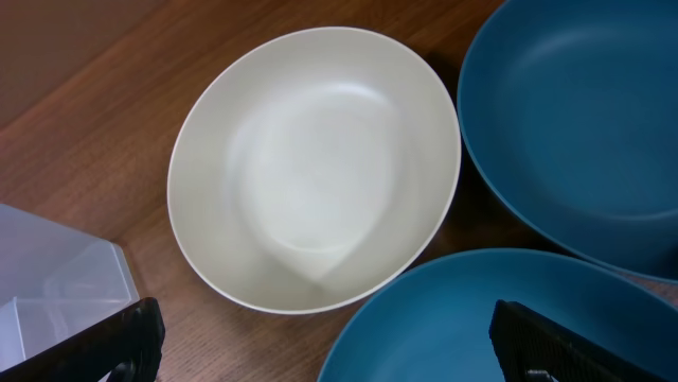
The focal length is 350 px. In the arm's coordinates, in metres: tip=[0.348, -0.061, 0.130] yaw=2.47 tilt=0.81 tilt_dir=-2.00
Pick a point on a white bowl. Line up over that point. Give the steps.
White bowl: at (316, 155)
Spot straight below the gripper: (382, 316)
Gap right in the picture ≈ -0.054 m
Gap up in the picture ≈ 0.121 m
Picture right, in the arm's axes = (cos(yaw), sin(yaw)) = (cos(2.47), sin(2.47)) = (-0.783, 0.622)
Picture up, in the arm's axes = (-sin(yaw), cos(yaw)) = (-0.622, -0.783)
Move = gap right × picture right + gap up × picture up = -0.054 × (-0.783, 0.622) + 0.121 × (-0.622, -0.783) = (-0.033, -0.128) m
Goal = tip + move = (0.348, -0.061) + (-0.033, -0.128) = (0.315, -0.189) m
Length of the move = √((-0.033)² + (-0.128)²) = 0.132 m
Lined up already (within 0.02 m)? 0.132 ≥ 0.02, so no
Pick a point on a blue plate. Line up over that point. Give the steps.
Blue plate: at (415, 337)
Spot straight below the gripper: (382, 316)
Gap right in the picture ≈ 0.016 m
Gap up in the picture ≈ -0.013 m
Picture right, in the arm's axes = (cos(yaw), sin(yaw)) = (cos(2.47), sin(2.47)) = (-0.783, 0.622)
Picture up, in the arm's axes = (-sin(yaw), cos(yaw)) = (-0.622, -0.783)
Move = gap right × picture right + gap up × picture up = 0.016 × (-0.783, 0.622) + (-0.013) × (-0.622, -0.783) = (-0.004, 0.020) m
Goal = tip + move = (0.348, -0.061) + (-0.004, 0.020) = (0.344, -0.041) m
Length of the move = √((-0.004)² + 0.020²) = 0.02040 m
Lined up already (within 0.02 m)? 0.02040 ≥ 0.02, so no
